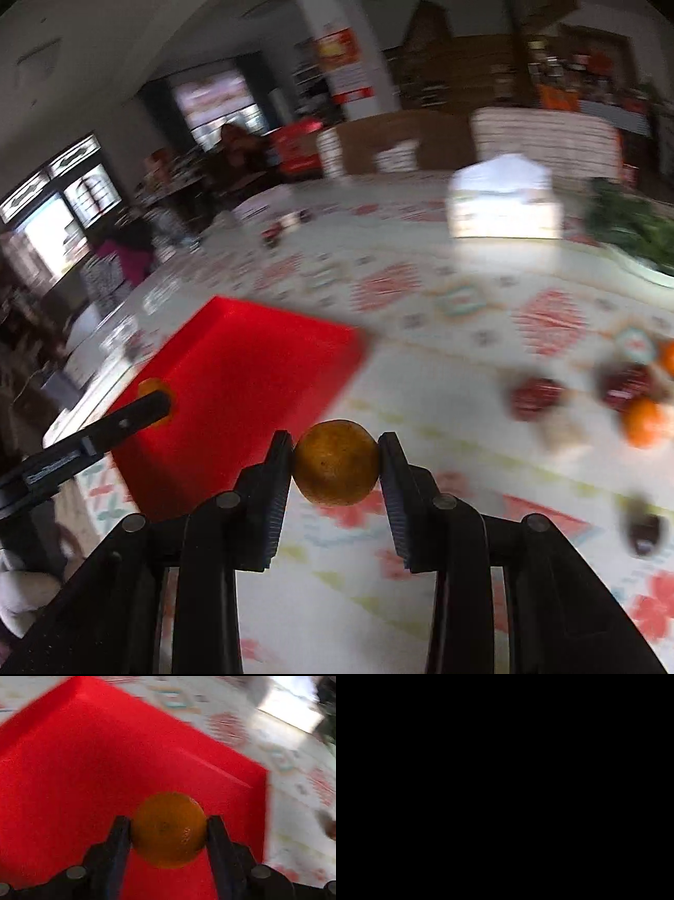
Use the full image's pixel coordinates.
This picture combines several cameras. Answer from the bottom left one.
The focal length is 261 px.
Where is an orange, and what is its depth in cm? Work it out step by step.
Pixel: (169, 829)
Edges: (131, 830), (206, 830)
Size in the image = 206 − 131 = 75 px
Physical size ≈ 3.3 cm
Depth = focal length × physical size ÷ size in the image = 261 × 3.3 ÷ 75 = 11.5 cm
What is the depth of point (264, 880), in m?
0.073
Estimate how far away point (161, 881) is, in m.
0.170
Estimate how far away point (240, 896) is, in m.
0.071
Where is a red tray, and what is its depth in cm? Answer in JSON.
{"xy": [35, 783], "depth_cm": 18.3}
